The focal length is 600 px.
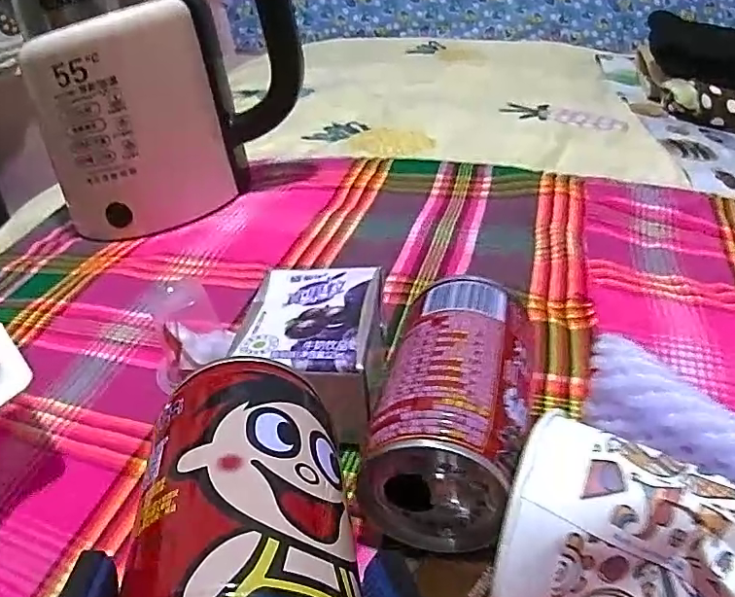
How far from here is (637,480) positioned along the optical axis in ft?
0.474

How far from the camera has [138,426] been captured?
0.758 feet

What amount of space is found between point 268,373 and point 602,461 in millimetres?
93

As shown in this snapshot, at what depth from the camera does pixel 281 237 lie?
1.202 feet

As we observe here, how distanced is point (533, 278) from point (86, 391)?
230 millimetres

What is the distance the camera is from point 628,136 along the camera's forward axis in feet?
2.555

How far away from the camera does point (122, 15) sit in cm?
33.0

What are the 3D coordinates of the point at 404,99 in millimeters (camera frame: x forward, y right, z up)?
(928, 71, 319)

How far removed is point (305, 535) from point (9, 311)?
304 millimetres

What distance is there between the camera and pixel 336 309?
227 millimetres

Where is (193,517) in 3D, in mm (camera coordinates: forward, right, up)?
(105, -32, -41)

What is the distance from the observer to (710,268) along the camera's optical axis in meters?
0.312

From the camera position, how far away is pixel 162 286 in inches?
12.97

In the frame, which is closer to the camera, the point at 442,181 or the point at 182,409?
the point at 182,409

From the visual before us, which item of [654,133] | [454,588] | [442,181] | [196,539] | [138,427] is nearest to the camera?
[196,539]

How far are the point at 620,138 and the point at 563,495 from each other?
2.441 feet

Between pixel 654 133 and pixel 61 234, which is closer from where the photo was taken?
pixel 61 234

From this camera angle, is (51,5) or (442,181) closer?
(51,5)

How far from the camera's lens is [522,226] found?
35.5 cm

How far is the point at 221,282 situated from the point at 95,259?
0.112 metres

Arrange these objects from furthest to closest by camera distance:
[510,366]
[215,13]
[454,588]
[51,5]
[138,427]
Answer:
[215,13] > [51,5] > [138,427] > [510,366] > [454,588]

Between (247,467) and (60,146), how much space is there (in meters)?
0.339

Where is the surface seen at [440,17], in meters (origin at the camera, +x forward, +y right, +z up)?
(1.282, 0.198, 0.654)
